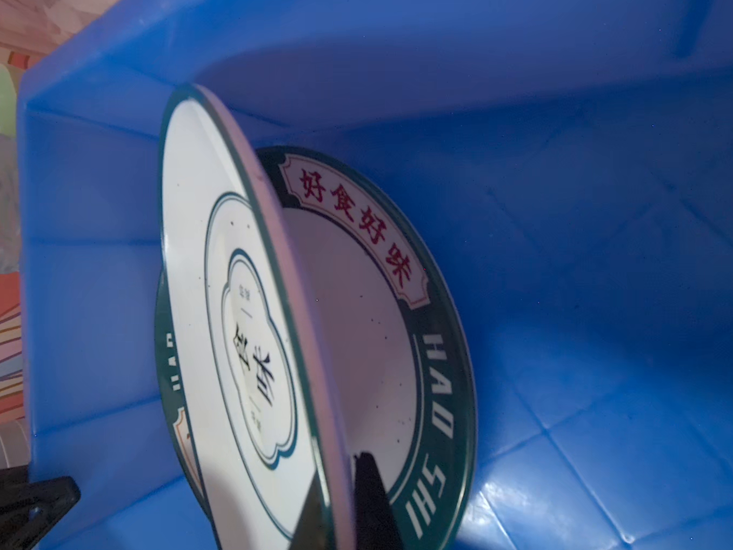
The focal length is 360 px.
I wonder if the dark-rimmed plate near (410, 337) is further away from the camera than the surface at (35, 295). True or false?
false
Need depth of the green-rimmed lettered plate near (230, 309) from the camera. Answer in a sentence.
Looking through the camera, the green-rimmed lettered plate near (230, 309) is about 0.157 m away.
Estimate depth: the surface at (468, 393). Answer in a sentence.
The surface at (468, 393) sits 0.133 m from the camera.
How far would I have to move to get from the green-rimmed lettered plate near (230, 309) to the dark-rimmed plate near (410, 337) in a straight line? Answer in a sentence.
The 3D distance between the green-rimmed lettered plate near (230, 309) and the dark-rimmed plate near (410, 337) comes to 0.078 m.
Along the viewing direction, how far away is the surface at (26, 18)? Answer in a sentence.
Relative to the camera, the surface at (26, 18) sits at a depth of 0.171 m.
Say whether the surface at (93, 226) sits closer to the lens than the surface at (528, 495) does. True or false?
false
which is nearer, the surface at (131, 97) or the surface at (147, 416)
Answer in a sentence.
Of the surface at (147, 416) and the surface at (131, 97), the one nearer the lens is the surface at (131, 97).
